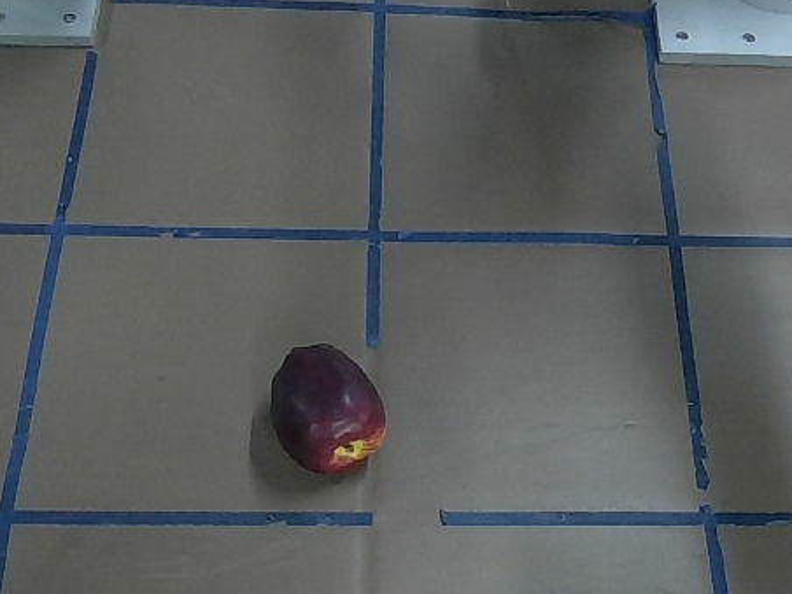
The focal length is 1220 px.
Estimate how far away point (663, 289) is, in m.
0.954
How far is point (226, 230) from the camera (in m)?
0.967
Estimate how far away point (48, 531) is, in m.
0.837
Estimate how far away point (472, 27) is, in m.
1.088
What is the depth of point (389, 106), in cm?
103.2
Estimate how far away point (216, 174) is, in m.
0.992
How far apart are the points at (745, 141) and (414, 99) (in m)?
0.284
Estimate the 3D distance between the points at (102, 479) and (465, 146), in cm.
40.0
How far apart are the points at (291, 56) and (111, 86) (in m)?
0.154
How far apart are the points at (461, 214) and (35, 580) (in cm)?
42.2
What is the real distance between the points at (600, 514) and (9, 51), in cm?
63.5
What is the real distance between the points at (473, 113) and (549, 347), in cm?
23.3
